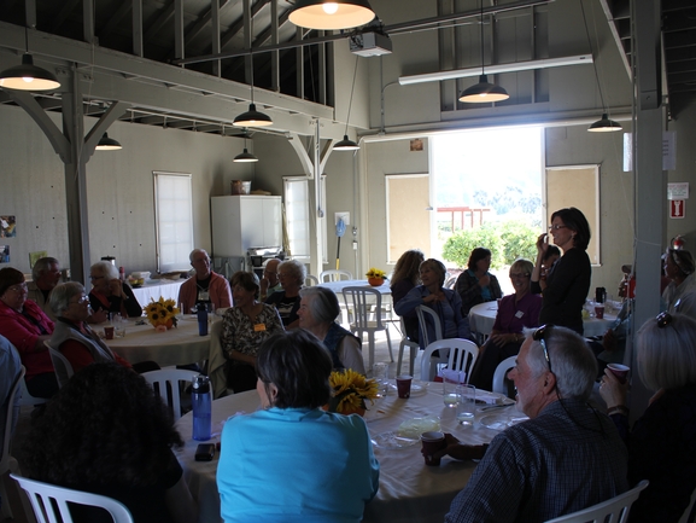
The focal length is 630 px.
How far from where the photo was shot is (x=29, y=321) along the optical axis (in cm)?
465

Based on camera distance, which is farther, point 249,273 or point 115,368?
point 249,273

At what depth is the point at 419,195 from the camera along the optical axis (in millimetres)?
11476

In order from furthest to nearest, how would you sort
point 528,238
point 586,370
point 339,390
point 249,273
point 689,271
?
point 528,238, point 689,271, point 249,273, point 339,390, point 586,370

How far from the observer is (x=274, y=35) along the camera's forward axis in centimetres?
927

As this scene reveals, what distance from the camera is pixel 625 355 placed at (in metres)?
4.13

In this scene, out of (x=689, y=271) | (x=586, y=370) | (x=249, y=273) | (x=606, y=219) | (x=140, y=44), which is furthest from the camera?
(x=606, y=219)

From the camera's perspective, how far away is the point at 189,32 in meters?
9.48

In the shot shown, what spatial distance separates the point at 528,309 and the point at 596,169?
19.8 feet

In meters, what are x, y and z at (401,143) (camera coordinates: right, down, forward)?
(0.98, -2.17, 11.57)

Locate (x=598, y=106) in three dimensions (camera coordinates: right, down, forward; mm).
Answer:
(3921, -2413, 9886)

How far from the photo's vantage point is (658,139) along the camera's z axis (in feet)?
12.2

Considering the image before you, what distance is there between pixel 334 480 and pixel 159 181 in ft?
31.2

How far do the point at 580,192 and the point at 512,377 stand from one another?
876cm

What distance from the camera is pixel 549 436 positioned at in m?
1.68

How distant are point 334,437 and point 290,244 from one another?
10.9 m

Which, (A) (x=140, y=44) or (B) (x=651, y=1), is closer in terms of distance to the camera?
(B) (x=651, y=1)

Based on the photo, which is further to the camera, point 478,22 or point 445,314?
point 478,22

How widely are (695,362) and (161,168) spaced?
31.6 ft

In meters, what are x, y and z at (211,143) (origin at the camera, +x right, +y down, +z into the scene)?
(-2.56, -2.22, 11.75)

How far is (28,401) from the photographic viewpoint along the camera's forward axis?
4.42 meters

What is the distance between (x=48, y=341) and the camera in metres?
3.77

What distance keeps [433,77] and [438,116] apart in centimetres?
75
